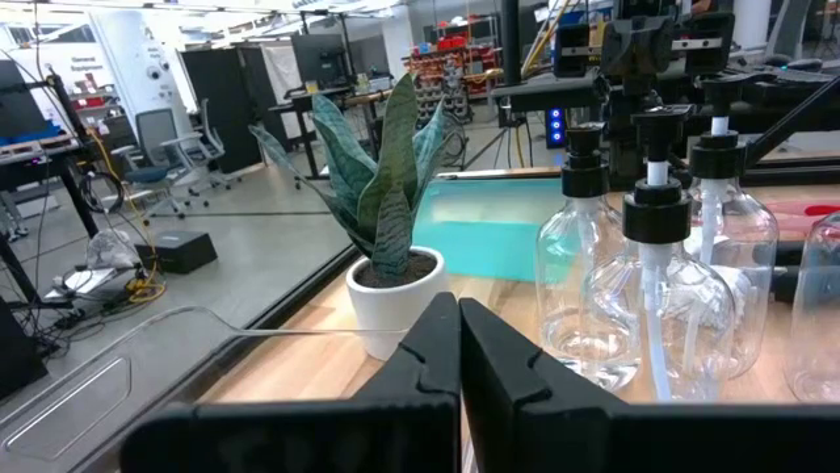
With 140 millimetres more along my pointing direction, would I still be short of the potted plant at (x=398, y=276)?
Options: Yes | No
Yes
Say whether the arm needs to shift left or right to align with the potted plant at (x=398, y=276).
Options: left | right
left
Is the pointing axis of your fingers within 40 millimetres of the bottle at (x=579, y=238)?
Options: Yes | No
No
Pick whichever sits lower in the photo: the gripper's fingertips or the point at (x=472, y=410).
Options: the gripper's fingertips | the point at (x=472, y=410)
the point at (x=472, y=410)
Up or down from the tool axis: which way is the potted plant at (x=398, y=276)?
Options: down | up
down
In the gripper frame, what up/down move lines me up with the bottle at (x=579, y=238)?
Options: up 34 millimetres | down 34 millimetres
down 34 millimetres
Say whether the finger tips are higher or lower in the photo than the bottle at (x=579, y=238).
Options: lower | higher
lower
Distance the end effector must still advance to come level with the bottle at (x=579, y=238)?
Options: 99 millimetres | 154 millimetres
154 millimetres
